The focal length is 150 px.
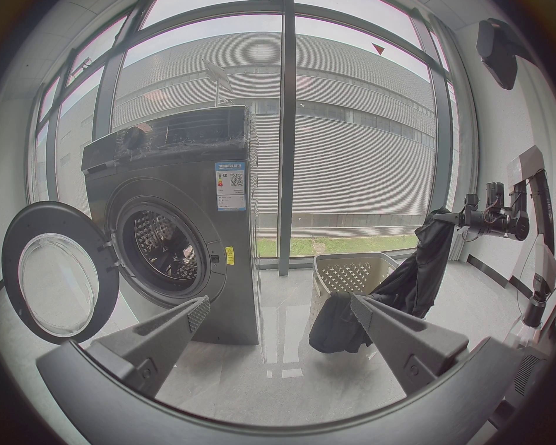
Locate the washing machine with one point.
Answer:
(172, 231)

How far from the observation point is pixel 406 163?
98.2cm

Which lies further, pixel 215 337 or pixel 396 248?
pixel 396 248

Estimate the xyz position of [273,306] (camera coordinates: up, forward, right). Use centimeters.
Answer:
(-46.9, 78.0, -2.6)

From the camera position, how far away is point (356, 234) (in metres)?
1.158

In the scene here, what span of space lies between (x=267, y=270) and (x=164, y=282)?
0.741 m

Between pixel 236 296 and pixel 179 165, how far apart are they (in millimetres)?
398

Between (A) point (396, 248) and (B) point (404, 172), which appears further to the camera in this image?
(A) point (396, 248)

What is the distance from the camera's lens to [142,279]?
1.337 feet

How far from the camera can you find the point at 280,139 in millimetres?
804

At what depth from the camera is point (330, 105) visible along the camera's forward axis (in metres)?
0.805

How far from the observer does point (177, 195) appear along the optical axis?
12.84 inches

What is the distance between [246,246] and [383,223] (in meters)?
1.256

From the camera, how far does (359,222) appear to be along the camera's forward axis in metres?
1.121

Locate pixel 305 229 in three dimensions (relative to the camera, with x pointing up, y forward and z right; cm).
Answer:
(-5.5, 110.6, 19.9)

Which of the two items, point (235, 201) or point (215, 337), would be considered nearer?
point (235, 201)

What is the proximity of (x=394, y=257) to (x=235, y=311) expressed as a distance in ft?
4.679

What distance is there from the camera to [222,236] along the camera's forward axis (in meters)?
0.366
